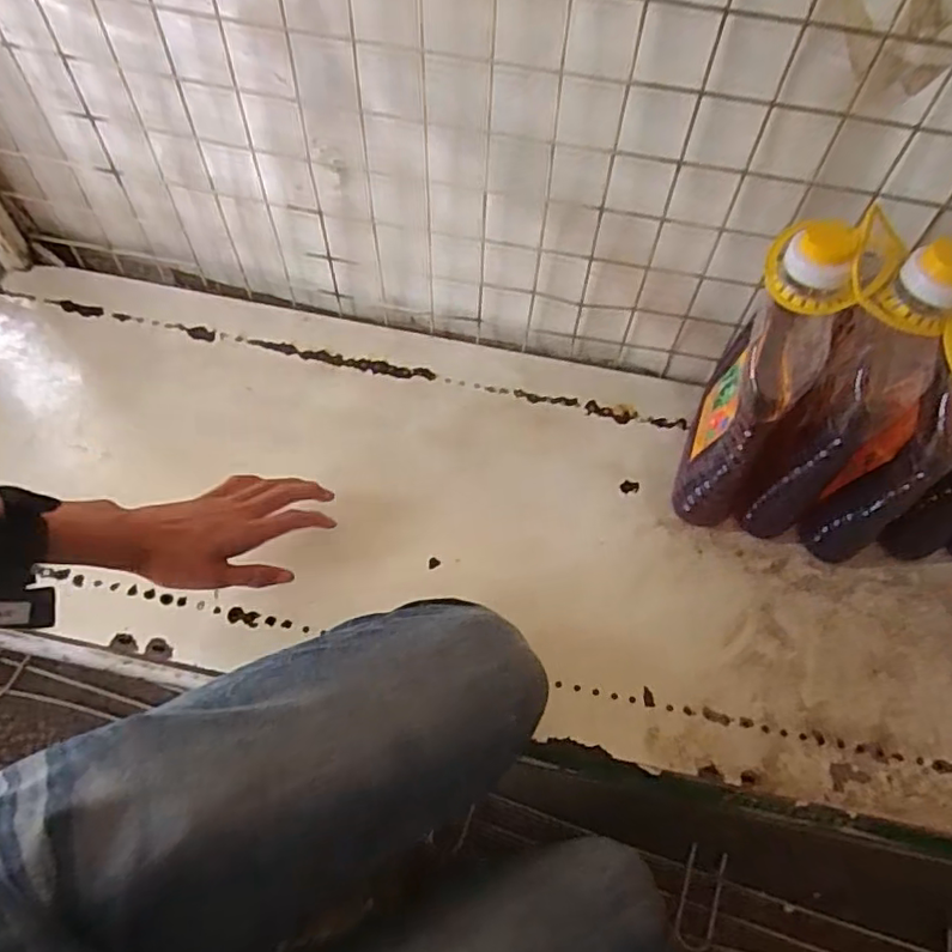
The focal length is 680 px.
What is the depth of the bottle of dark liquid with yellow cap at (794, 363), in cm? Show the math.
Edge pixels: (879, 207), (673, 512)
Physical size ~ 31.0 cm
Size in pixels = sqrt((879 - 673)**2 + (512 - 207)**2) = 368 px
Distance from the camera = focal length * physical size / size in pixels = 680 * 31.0 / 368 = 57.3 cm
